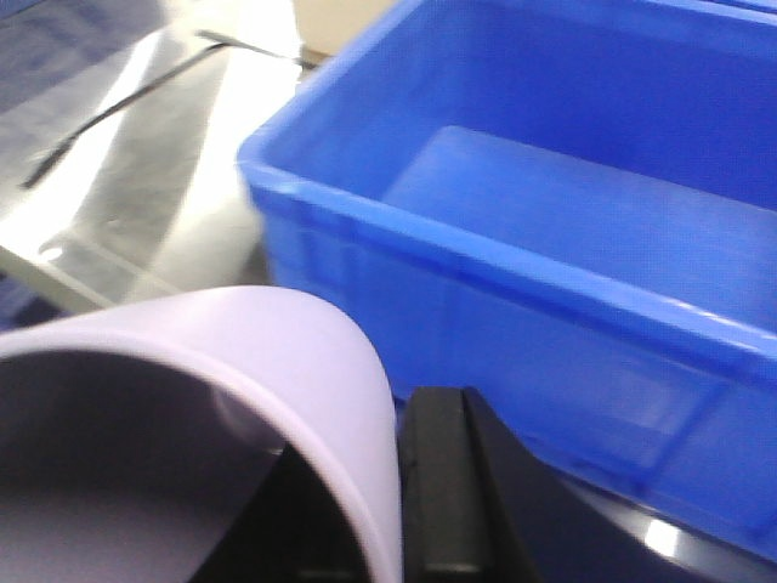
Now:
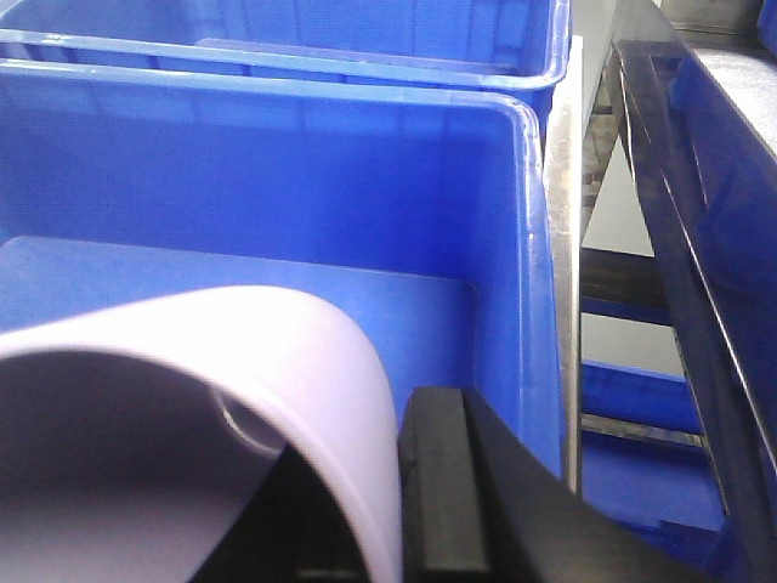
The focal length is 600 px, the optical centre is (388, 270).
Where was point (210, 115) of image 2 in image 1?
[708, 40]
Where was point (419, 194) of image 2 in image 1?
out of view
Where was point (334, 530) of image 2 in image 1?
on the gripper
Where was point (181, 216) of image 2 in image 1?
[613, 131]
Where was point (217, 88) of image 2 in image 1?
[731, 16]
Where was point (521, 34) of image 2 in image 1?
out of view
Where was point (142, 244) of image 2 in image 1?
[557, 151]
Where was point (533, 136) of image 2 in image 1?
out of view
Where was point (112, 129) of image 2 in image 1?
[604, 41]
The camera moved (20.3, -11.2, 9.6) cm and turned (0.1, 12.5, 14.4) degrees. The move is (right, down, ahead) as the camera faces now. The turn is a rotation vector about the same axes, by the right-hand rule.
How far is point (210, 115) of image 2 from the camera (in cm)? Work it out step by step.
In image 1: (708, 40)
Lens distortion: small
With the camera's turn undone = (708, 40) rotated by (-0.1, -12.5, -14.4) degrees = (496, 7)
Disparity in x = 496 - 210 = 286 px
Pixels from centre = 496 - 388 = 108 px
Depth = (focal length · move right - pixels from centre · move ahead) / disparity = (600 · 20.3 - 108 · 9.6) / 286 = (12180 - 1036.8) / 286 = 11143.2 / 286 = 39.0 cm
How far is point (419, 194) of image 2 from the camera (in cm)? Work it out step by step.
In image 1: out of view, so can't triangulate
Estimated depth ≈ 41.9 cm
